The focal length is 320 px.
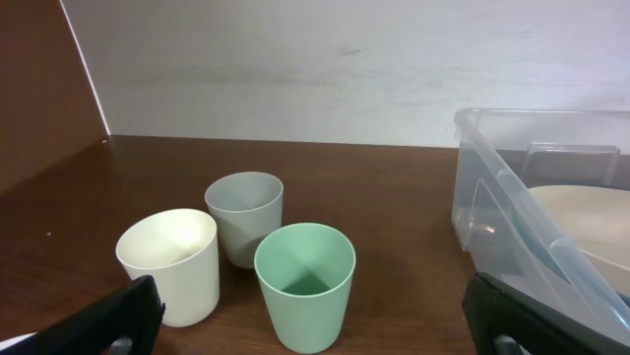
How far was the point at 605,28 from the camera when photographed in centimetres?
48.6

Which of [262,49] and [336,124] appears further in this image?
[336,124]

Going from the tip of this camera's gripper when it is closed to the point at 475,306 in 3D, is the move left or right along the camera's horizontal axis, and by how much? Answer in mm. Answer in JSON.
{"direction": "right", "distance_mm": 46}

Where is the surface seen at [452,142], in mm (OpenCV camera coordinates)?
(259, -68, 605)

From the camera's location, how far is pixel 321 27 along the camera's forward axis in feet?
1.787

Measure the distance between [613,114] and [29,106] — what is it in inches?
32.82

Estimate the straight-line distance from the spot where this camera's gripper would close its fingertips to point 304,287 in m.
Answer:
0.216

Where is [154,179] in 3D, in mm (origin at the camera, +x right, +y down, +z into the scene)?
(-264, 2, 519)

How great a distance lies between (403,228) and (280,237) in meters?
0.190

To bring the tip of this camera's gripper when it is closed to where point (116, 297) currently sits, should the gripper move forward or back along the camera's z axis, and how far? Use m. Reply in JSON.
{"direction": "back", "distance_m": 0.018}

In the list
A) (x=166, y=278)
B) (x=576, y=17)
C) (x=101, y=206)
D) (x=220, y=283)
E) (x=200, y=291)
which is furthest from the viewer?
(x=576, y=17)

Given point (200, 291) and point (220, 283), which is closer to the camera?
point (200, 291)

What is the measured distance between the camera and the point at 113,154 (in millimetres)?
614

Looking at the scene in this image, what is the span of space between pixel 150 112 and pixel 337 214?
485 millimetres

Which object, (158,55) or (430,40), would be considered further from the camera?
(158,55)

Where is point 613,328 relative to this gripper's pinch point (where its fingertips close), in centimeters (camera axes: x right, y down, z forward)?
(12.6, 2.9, 3.8)

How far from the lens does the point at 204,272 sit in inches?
10.25

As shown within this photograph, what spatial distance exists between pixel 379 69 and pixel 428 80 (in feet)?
0.289

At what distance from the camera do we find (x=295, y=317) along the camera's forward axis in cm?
22.7

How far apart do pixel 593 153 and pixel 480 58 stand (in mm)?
244

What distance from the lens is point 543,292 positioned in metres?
0.195

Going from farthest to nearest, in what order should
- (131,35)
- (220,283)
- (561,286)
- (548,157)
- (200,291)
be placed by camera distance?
(131,35) > (548,157) > (220,283) > (200,291) > (561,286)

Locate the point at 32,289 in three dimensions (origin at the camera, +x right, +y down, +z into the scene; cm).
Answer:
(-28.8, 11.3, 32.2)

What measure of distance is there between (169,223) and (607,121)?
0.472 m

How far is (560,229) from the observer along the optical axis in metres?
0.181

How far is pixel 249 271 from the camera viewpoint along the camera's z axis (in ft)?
1.109

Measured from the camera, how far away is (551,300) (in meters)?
0.187
